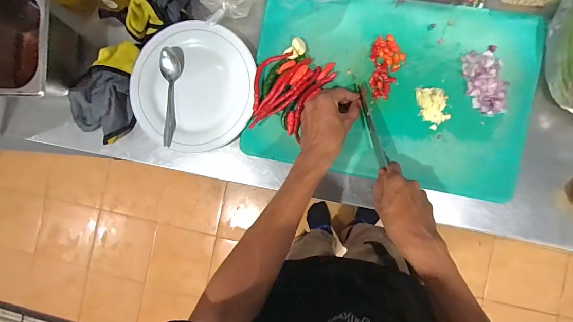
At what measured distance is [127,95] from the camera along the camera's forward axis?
21.19 inches

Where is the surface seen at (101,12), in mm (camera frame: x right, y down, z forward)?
(-327, -261, 546)

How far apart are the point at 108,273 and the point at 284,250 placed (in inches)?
58.75

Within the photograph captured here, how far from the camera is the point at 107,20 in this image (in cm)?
55.9

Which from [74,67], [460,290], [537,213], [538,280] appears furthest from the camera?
[538,280]

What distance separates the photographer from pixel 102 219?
4.857 feet

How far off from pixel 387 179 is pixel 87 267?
1.600 m

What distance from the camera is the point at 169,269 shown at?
4.930 feet

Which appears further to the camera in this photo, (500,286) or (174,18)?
(500,286)

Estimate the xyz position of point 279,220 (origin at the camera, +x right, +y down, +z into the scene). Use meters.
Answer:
(-0.009, 0.074, 0.372)

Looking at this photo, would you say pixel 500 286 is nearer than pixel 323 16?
No

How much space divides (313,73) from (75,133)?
0.470 m

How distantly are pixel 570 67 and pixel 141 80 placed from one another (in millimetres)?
670

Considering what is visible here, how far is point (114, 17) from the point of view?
0.553 meters

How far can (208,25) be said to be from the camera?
530 millimetres

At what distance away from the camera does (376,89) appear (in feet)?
1.639

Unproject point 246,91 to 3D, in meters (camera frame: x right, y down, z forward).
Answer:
(-0.068, -0.118, 0.521)

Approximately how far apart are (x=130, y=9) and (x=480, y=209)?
0.683 metres

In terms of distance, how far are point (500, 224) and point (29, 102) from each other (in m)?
0.859

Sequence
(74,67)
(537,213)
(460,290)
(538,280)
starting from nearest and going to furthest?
(460,290)
(537,213)
(74,67)
(538,280)

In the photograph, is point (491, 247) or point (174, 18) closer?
point (174, 18)

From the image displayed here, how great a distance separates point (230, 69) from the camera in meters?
0.527

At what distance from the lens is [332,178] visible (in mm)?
514
